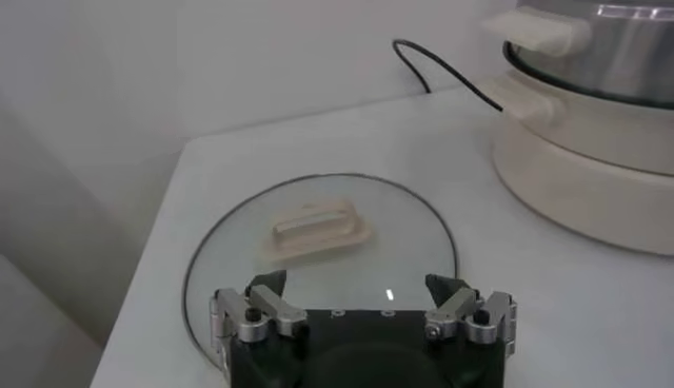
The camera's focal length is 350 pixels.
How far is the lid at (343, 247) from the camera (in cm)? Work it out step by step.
True size ≈ 27.9 cm
Opposite edges: (183, 290), (443, 222)
Apparent size = √((443 − 183)² + (290 − 222)²) = 269 px
Depth = focal length × true size ÷ apparent size = 350 × 27.9 ÷ 269 = 36.3 cm
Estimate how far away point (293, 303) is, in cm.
32.1
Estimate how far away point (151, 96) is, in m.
0.57
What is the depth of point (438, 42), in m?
0.60
